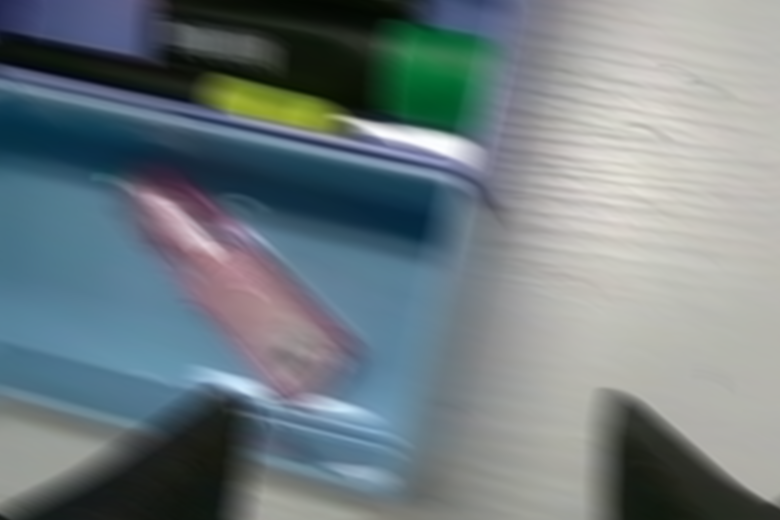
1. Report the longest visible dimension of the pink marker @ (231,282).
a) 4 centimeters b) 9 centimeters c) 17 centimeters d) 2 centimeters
b
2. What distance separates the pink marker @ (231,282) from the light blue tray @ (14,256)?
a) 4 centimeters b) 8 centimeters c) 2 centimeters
b
